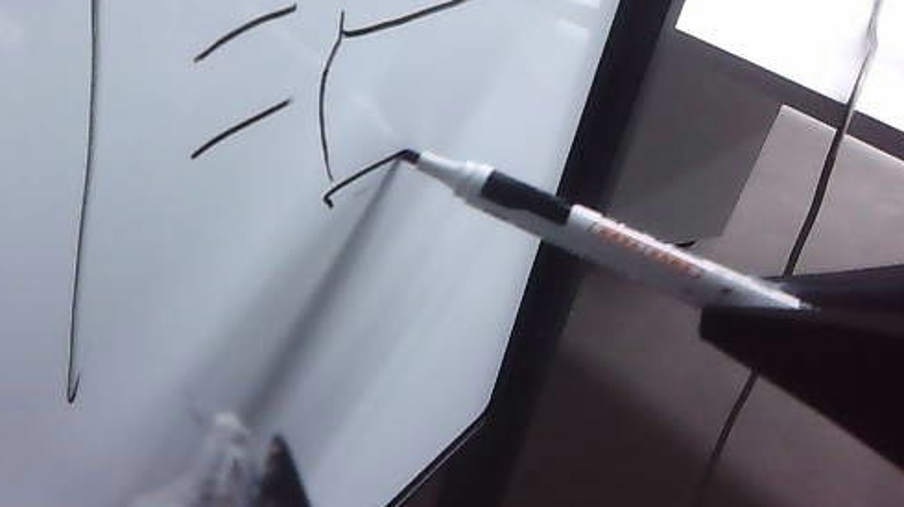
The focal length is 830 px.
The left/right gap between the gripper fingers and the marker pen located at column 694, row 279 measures twelve centimetres right.
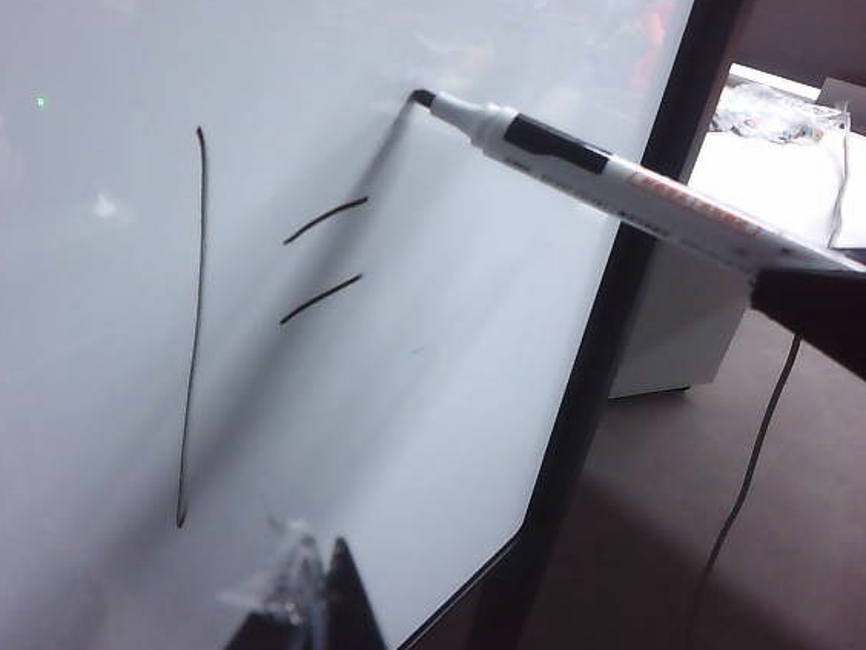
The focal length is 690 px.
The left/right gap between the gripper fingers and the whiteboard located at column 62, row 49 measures five centimetres left.
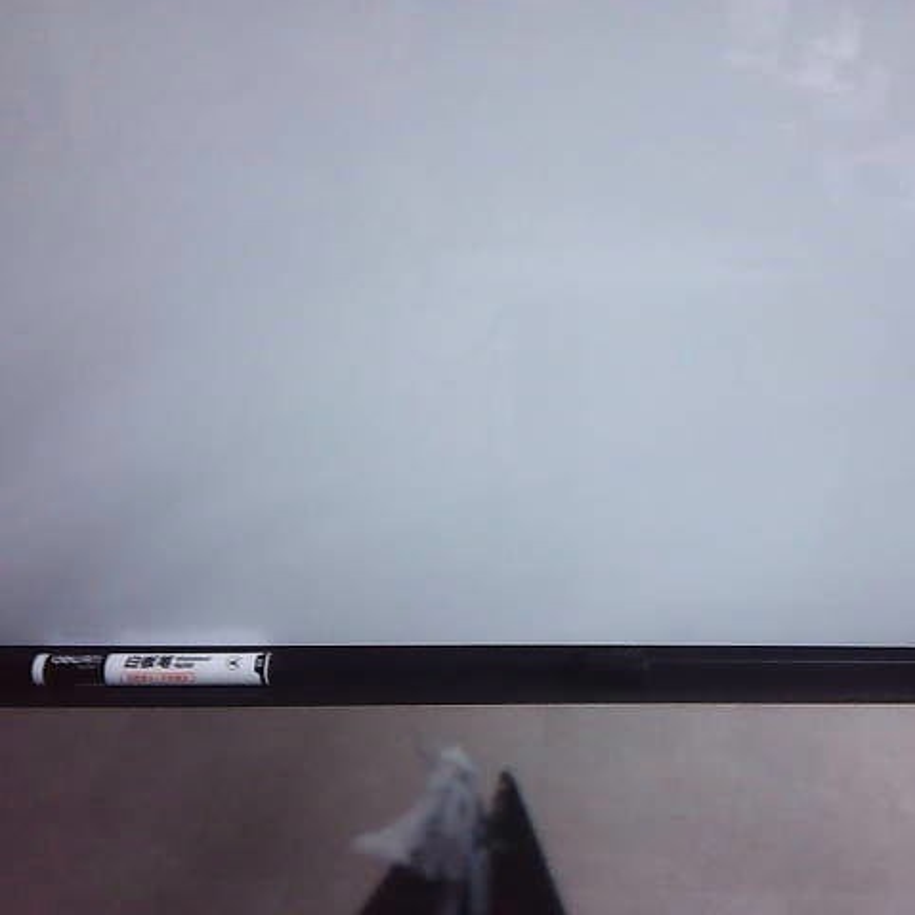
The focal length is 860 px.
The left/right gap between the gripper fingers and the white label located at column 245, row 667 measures fifteen centimetres left.
